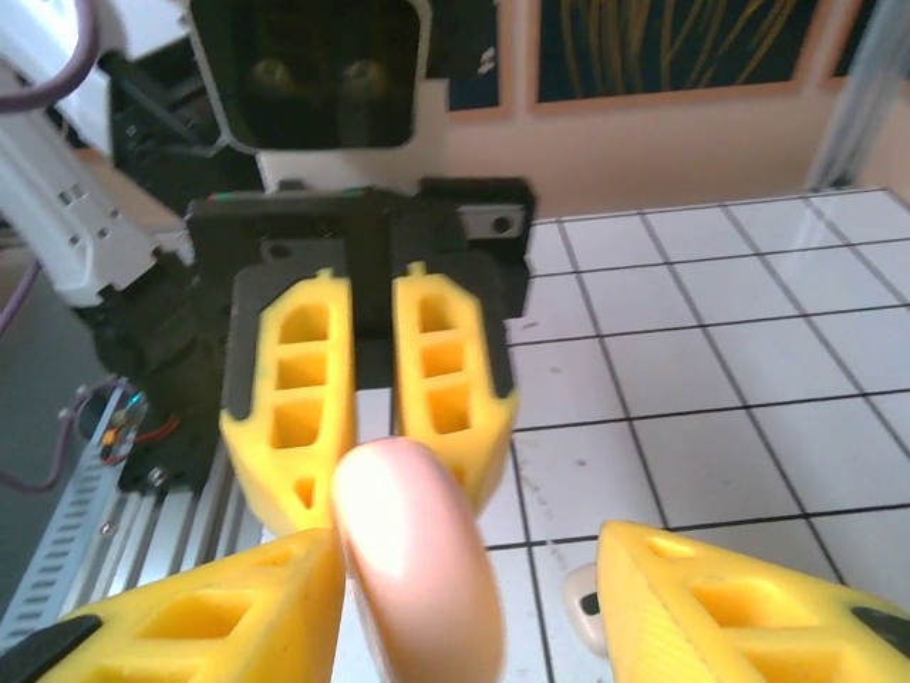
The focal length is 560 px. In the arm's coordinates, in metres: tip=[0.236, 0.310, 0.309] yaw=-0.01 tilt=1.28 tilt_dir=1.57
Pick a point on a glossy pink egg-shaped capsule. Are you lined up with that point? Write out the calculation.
Glossy pink egg-shaped capsule: at (414, 562)
Where the gripper would land, going straight down: (467, 554)
Gap right in the image ≈ -0.007 m
Gap up in the image ≈ -0.007 m
Image right, in the arm's axes = (cos(yaw), sin(yaw)) = (cos(-0.01), sin(-0.01)) = (1.000, -0.010)
Image up, in the arm's axes = (-sin(yaw), cos(yaw)) = (0.010, 1.000)
Move = gap right · image right + gap up · image up = -0.007 · (1.000, -0.010) + (-0.007) · (0.010, 1.000) = (-0.007, -0.007) m
Goal = tip + move = (0.236, 0.310) + (-0.007, -0.007) = (0.229, 0.303) m
Length of the move = √((-0.007)² + (-0.007)²) = 0.010 m
Lined up (within 0.02 m)? 0.010 < 0.02, so yes
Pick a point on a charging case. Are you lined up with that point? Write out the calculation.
Charging case: at (583, 605)
Where the gripper would land, going straight down: (467, 554)
Gap right in the image ≈ 0.069 m
Gap up in the image ≈ 0.099 m (measured parallel to the ground, though from here the point appears below the landing spot)
Image right, in the arm's axes = (cos(yaw), sin(yaw)) = (cos(-0.01), sin(-0.01)) = (1.000, -0.010)
Image up, in the arm's axes = (-sin(yaw), cos(yaw)) = (0.010, 1.000)
Move = gap right · image right + gap up · image up = 0.069 · (1.000, -0.010) + 0.099 · (0.010, 1.000) = (0.070, 0.098) m
Goal = tip + move = (0.236, 0.310) + (0.070, 0.098) = (0.306, 0.408) m
Length of the move = √(0.070² + 0.098²) = 0.120 m
Lined up (within 0.02 m)? 0.120 ≥ 0.02, so no
